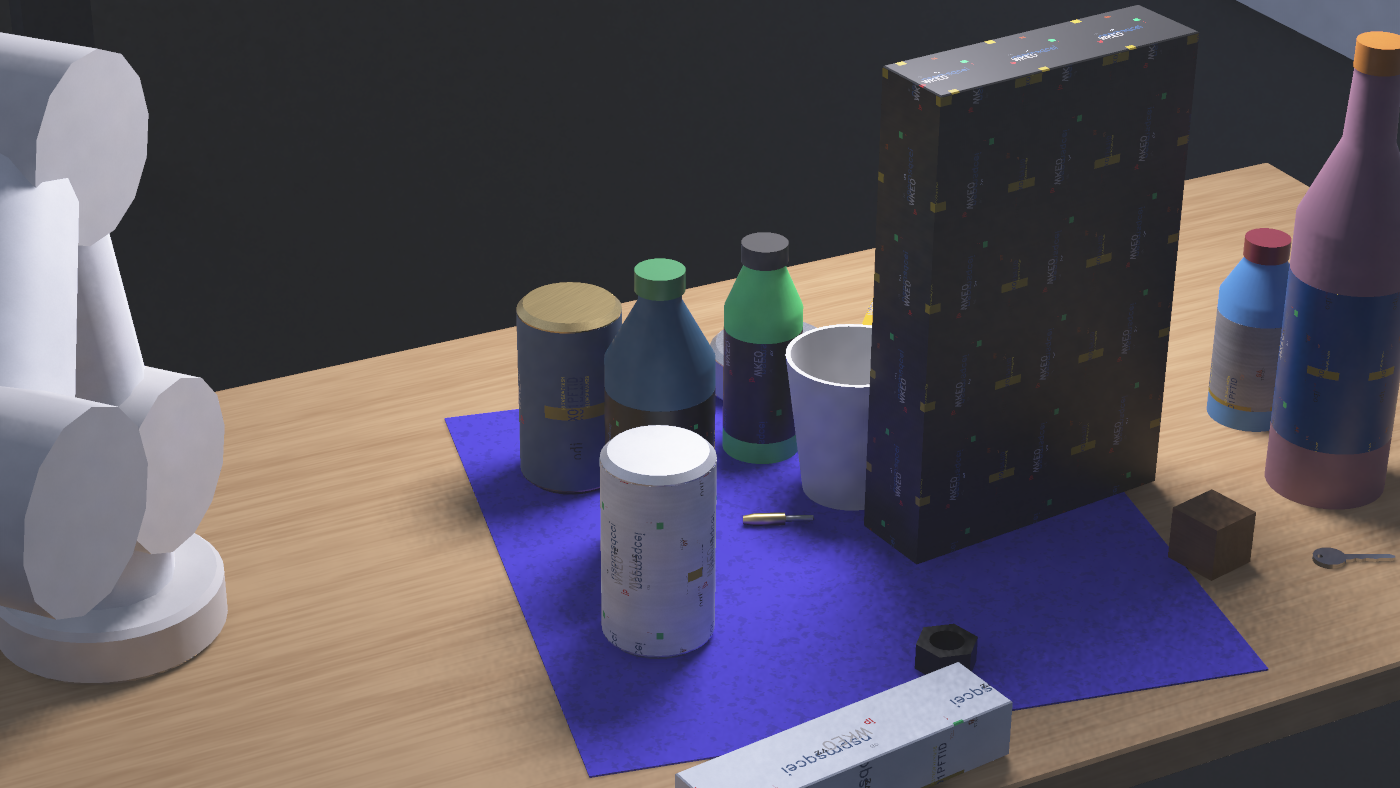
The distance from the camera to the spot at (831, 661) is 5.2 feet.
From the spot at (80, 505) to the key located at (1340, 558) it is 2.6 feet.
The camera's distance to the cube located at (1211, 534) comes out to 5.4 feet.
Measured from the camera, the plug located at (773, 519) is 5.6 feet away.
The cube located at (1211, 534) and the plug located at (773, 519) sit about 0.9 feet from each other.
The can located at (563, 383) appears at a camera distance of 5.6 feet.
